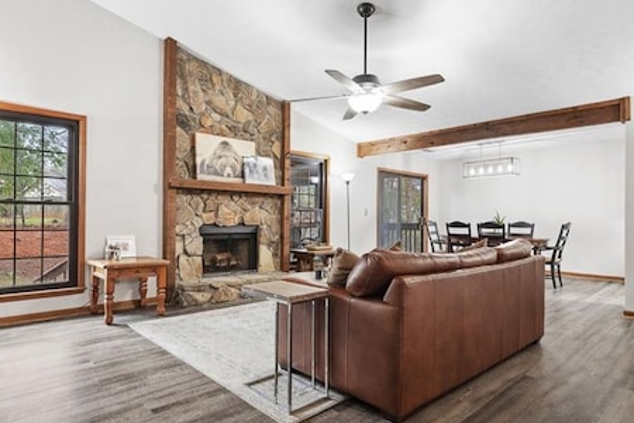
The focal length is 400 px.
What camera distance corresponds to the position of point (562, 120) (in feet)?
17.1

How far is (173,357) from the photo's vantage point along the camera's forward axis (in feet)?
10.4

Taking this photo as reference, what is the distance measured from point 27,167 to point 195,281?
2288 millimetres

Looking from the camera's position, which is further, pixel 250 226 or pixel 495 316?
pixel 250 226

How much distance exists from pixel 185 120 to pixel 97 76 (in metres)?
1.11

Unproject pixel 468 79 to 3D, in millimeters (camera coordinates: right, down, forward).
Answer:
(1758, -1529, 4760)

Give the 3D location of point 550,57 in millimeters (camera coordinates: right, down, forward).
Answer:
(2333, -1542, 4130)

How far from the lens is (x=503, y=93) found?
5.00 metres

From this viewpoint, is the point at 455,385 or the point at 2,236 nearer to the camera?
the point at 455,385

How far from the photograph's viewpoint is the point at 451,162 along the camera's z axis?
9.75 m

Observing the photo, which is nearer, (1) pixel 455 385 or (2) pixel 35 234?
(1) pixel 455 385

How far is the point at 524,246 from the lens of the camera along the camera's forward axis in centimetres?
352

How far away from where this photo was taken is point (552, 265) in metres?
6.64

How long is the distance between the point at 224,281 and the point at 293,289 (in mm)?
3095

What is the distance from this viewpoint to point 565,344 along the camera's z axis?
3665 mm

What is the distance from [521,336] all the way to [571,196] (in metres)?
5.89

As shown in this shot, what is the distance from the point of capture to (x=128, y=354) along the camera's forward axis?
320cm

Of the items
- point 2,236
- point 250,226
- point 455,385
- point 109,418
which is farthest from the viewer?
point 250,226

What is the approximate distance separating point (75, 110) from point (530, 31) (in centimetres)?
474

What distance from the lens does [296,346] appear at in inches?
109

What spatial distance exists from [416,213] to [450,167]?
1505 mm

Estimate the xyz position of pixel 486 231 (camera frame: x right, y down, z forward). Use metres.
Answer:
(3.07, 0.38, 7.34)

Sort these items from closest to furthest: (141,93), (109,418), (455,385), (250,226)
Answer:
1. (109,418)
2. (455,385)
3. (141,93)
4. (250,226)
